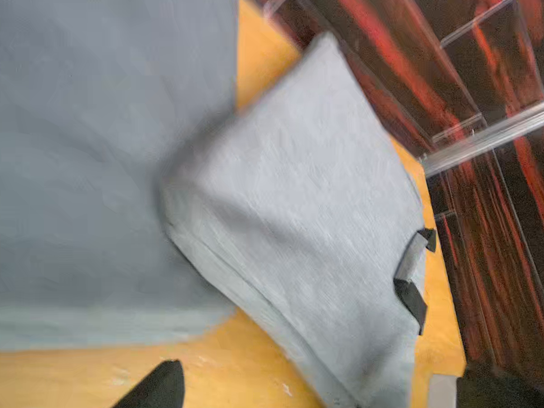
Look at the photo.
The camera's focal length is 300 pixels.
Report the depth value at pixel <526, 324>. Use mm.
488 millimeters
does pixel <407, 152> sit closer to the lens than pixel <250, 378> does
no
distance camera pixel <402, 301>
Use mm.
320 millimeters
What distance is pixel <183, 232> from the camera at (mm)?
181 millimeters
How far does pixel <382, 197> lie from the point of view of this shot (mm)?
356 millimeters
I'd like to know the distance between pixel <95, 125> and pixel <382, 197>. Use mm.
295 millimeters
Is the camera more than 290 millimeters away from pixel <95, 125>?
no
